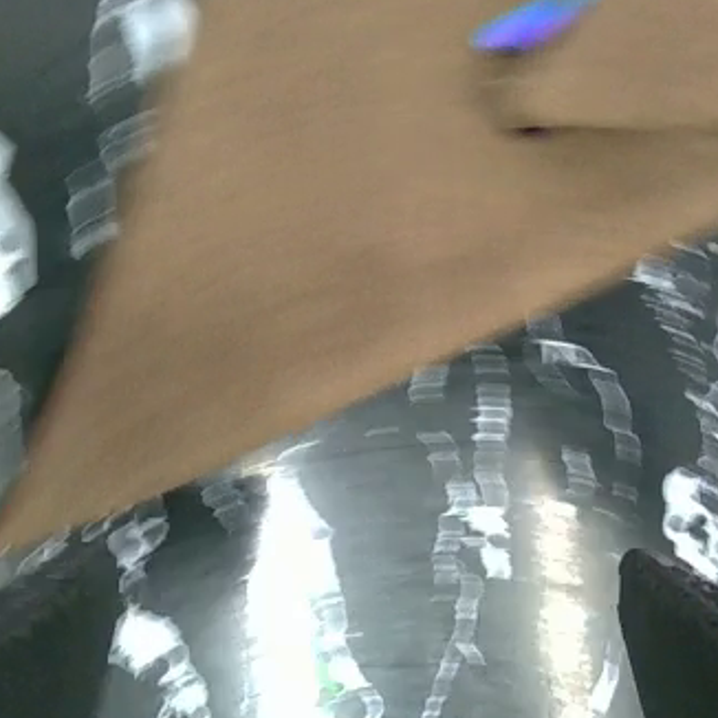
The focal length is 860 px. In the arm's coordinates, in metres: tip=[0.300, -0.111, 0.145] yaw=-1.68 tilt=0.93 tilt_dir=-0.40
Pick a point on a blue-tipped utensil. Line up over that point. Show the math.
Blue-tipped utensil: at (540, 20)
Spot straight below the gripper: (224, 521)
Gap right in the image ≈ 0.112 m
Gap up in the image ≈ 0.182 m
Image right, in the arm's axes = (cos(yaw), sin(yaw)) = (cos(-1.68), sin(-1.68)) = (-0.109, -0.994)
Image up, in the arm's axes = (-sin(yaw), cos(yaw)) = (0.994, -0.109)
Move = gap right * image right + gap up * image up = 0.112 * (-0.109, -0.994) + 0.182 * (0.994, -0.109) = (0.169, -0.131) m
Target = tip + move = (0.300, -0.111) + (0.169, -0.131) = (0.469, -0.242) m
Distance to move = sqrt(0.169^2 + (-0.131)^2) = 0.214 m
Already lined up (within 0.02 m)? 0.214 >= 0.02, so no
